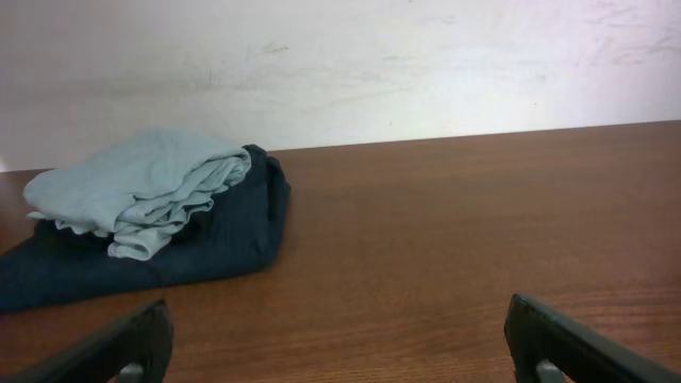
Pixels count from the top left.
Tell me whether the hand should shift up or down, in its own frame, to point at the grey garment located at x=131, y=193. down
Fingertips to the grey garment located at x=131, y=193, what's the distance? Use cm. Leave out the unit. 30.2
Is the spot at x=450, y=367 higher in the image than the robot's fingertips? no
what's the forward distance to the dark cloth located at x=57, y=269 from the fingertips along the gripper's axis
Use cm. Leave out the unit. 17.8
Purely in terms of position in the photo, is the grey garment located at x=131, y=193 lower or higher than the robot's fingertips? higher
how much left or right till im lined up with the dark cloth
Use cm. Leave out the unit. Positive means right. -25.9
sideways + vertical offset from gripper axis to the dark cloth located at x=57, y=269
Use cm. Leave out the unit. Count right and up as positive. -25.9, -12.9
